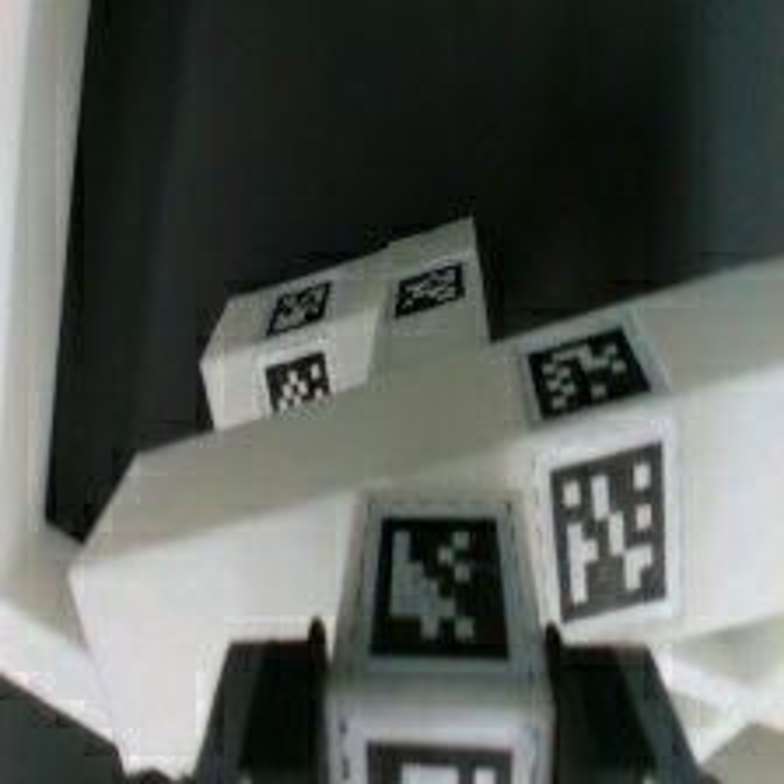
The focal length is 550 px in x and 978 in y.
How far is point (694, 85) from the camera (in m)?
0.18
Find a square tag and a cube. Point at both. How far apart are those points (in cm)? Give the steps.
Square tag: pixel (435, 288), depth ≈ 17.1 cm
Cube: pixel (274, 348), depth ≈ 17.8 cm
Difference in the image plane ≈ 5.2 cm
Depth difference = 17.8 − 17.1 = 0.7 cm
Straight-line distance = √(difference in the image plane² + depth difference²) = √(5.2² + 0.7²) = 5.2 cm
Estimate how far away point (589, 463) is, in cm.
11.1
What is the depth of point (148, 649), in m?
0.13
